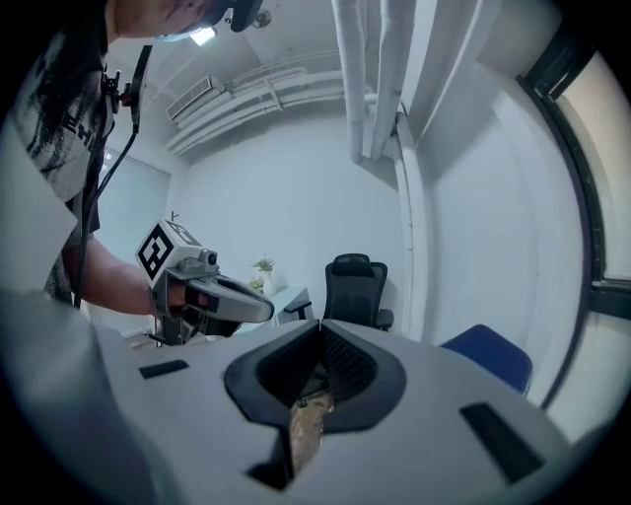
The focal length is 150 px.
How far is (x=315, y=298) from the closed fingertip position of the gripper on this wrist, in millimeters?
1392

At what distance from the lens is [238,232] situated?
1.68 meters

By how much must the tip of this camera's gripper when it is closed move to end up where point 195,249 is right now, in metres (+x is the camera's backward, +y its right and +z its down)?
(-0.064, -0.158, -0.055)

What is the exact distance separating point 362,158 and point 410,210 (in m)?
0.90

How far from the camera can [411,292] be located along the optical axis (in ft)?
2.78

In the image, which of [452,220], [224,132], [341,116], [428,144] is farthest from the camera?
[224,132]

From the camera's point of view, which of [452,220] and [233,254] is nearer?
[452,220]

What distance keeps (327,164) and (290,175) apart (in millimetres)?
425

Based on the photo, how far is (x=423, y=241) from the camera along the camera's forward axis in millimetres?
731

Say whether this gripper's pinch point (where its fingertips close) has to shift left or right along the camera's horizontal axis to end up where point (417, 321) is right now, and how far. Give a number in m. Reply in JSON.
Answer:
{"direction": "right", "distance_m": 0.601}

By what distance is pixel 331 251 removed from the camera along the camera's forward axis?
1411mm

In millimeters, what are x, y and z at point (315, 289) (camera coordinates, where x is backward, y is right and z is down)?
(-1435, -11, 385)

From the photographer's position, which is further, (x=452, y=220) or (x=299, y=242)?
(x=299, y=242)

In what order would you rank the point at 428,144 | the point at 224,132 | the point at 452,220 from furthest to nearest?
the point at 224,132
the point at 428,144
the point at 452,220

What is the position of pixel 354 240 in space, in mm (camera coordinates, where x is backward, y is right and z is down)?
(-1364, 349, -95)

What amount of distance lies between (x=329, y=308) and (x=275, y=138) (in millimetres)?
2044

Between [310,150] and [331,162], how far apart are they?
1.008 feet

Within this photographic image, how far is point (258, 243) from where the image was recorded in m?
1.60

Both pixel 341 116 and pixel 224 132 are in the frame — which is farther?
pixel 224 132

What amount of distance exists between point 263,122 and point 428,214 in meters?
2.30

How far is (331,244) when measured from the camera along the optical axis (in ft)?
4.63

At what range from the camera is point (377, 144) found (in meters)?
1.07

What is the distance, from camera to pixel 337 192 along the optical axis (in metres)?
1.41

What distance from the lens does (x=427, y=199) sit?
0.94 m

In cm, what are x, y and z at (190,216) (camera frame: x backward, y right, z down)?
(-195.1, -203.7, -54.7)

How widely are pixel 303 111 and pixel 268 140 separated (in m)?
0.59

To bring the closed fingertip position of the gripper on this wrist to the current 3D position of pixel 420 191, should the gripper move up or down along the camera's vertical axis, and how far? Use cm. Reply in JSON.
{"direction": "up", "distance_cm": 39.2}
